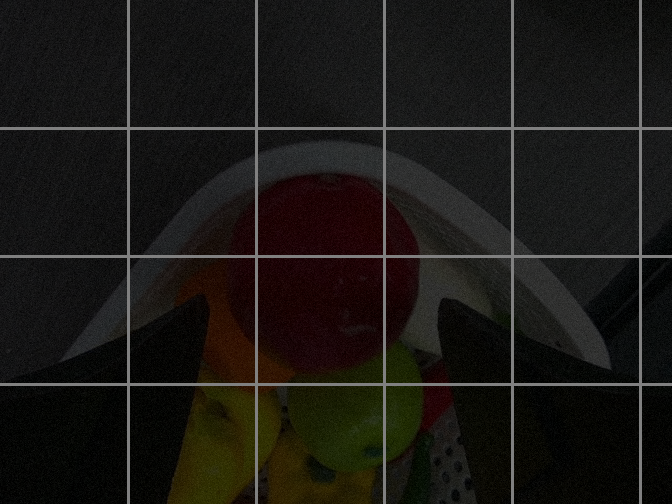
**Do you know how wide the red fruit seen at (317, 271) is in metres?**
0.070m

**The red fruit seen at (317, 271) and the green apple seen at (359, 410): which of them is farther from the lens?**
The green apple

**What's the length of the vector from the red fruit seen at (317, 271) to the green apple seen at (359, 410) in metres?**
0.106m

